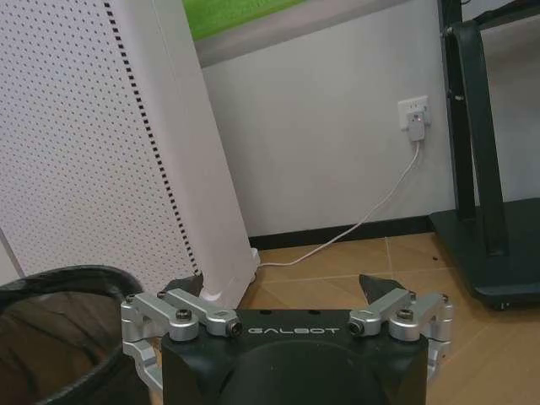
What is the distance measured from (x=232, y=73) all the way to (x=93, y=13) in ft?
1.75

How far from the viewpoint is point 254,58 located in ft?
3.42

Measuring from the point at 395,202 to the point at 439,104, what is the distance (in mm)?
321

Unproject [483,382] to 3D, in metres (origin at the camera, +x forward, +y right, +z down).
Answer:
(0.552, 0.367, 0.300)

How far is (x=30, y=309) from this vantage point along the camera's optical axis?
1.417 feet

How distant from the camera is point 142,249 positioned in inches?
29.24

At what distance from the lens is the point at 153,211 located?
0.70 m

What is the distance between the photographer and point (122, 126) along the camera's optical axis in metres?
0.65

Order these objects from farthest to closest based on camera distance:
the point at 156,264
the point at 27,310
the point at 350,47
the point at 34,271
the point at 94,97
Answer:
the point at 350,47, the point at 34,271, the point at 156,264, the point at 94,97, the point at 27,310

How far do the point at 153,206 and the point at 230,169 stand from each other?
0.52 m

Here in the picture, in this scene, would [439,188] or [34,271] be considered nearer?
[34,271]

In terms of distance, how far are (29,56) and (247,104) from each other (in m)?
0.61

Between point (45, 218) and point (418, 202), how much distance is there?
105.8cm

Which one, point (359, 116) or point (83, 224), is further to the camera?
point (359, 116)

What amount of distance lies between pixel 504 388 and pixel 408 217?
61.0 centimetres

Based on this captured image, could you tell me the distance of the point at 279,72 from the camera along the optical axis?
1038 mm

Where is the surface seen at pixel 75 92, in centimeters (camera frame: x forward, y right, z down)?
(65.2, -38.1, -22.5)

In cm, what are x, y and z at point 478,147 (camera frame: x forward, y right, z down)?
(70.1, 45.4, -12.4)

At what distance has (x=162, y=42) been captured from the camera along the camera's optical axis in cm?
68.5

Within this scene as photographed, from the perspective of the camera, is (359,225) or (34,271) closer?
(34,271)

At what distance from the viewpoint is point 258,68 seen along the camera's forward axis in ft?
3.44

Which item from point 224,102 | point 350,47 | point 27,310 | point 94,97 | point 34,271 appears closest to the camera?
point 27,310

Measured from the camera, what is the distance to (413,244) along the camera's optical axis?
1030 millimetres
